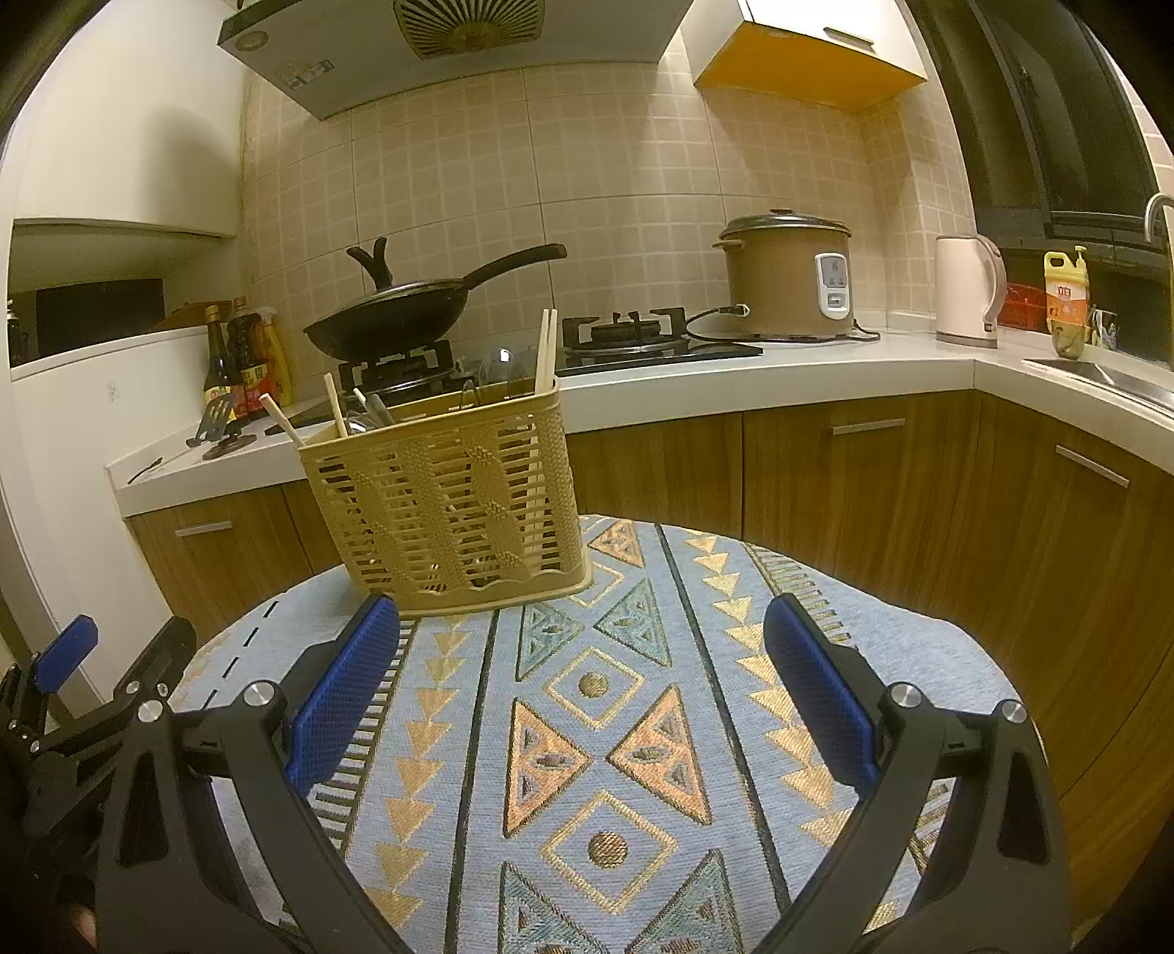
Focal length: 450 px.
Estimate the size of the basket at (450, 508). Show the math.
Physical span ≈ 16.6 cm
Edges: (425, 399), (500, 606)
Apparent span = √((500 - 425)² + (606 - 399)²) = 220 px
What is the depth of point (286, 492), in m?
0.501
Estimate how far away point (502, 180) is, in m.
0.886
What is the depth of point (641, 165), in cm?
89.8
